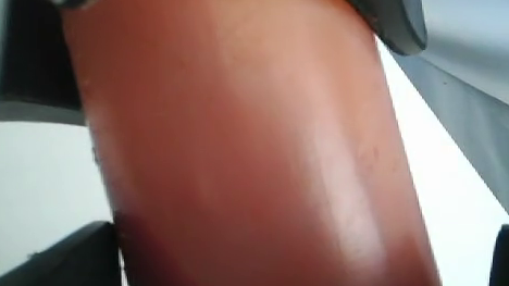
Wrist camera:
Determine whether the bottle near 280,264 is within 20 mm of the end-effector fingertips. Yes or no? no
